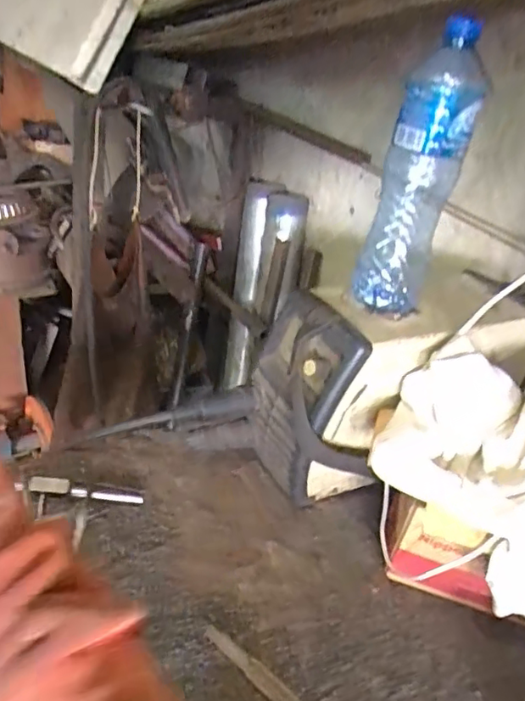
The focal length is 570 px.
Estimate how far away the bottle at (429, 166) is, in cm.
57.6
